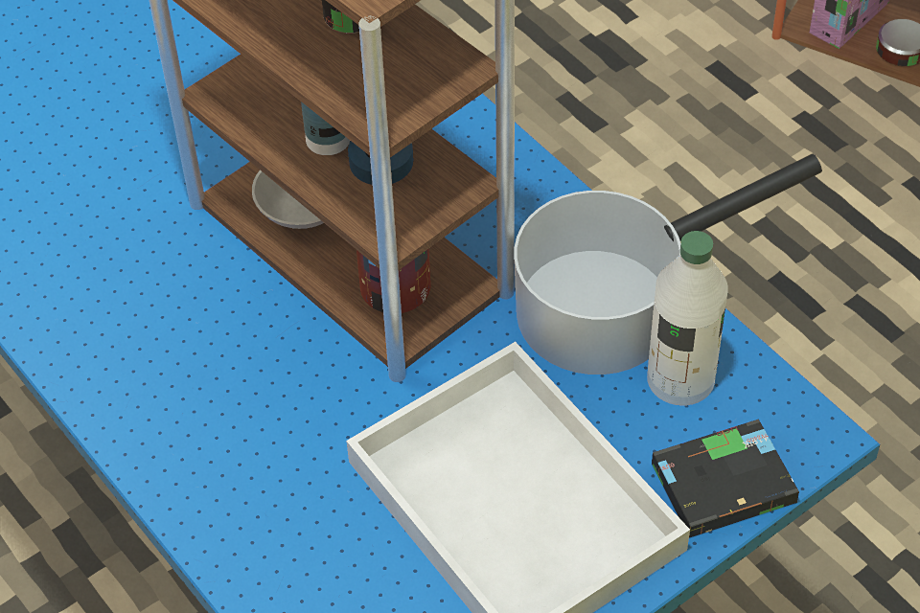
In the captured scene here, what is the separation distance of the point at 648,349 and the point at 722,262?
3.310ft

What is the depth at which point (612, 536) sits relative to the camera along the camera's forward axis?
5.945 ft

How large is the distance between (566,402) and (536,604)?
212 mm

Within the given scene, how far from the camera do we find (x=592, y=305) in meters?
1.986

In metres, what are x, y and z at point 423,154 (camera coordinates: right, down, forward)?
(-0.037, -0.152, 1.898)

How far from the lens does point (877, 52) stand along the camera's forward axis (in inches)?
124.97

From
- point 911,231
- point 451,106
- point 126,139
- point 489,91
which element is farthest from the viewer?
point 489,91

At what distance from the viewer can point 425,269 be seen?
194.6 centimetres

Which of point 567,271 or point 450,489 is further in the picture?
point 567,271

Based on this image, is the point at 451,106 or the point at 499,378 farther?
the point at 499,378

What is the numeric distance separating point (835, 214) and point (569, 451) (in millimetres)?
1227

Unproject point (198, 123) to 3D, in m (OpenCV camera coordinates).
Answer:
(-0.299, -0.210, 2.168)

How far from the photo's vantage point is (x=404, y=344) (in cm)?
195.0

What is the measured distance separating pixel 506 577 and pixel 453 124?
59.6cm

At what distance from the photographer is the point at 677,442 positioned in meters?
1.881

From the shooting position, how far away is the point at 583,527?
1.819m

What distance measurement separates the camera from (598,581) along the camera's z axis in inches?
68.61
